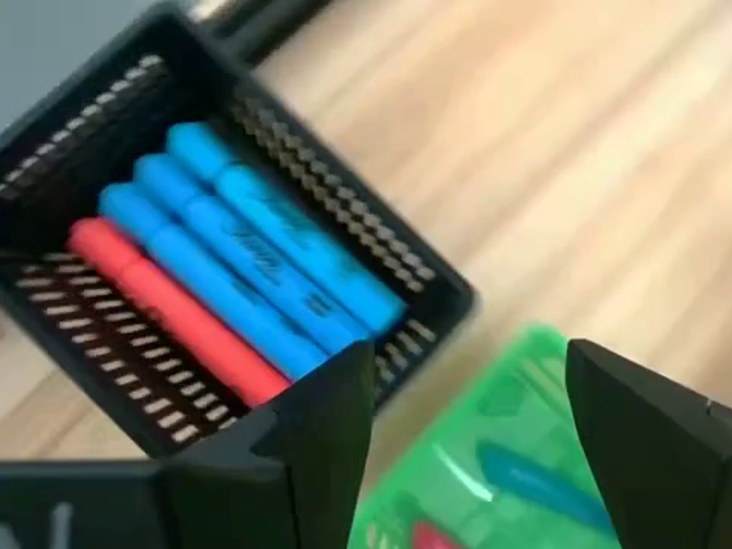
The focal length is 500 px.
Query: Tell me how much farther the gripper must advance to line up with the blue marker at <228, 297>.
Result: 9.2 centimetres.
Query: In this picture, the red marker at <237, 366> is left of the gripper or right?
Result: Left.
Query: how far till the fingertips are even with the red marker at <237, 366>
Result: 8.4 centimetres.
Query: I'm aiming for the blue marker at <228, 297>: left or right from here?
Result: Left.
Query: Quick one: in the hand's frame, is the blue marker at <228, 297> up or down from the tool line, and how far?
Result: 2.1 centimetres down.
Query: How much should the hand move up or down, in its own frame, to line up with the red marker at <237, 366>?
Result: 4.8 centimetres down.
